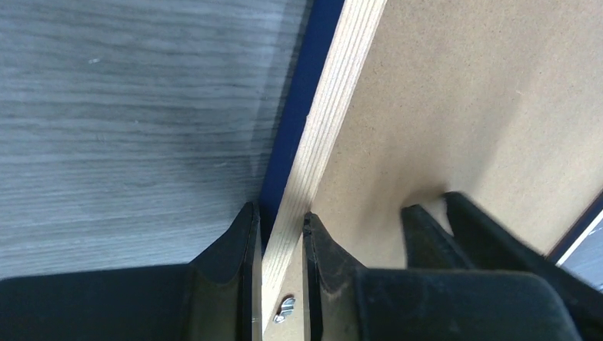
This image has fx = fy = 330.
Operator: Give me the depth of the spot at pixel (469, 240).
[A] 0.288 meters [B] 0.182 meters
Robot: B
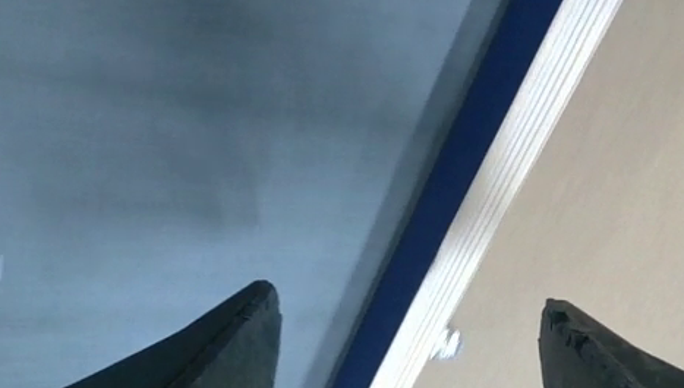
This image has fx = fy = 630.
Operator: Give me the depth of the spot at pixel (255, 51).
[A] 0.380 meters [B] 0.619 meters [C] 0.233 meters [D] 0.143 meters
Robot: D
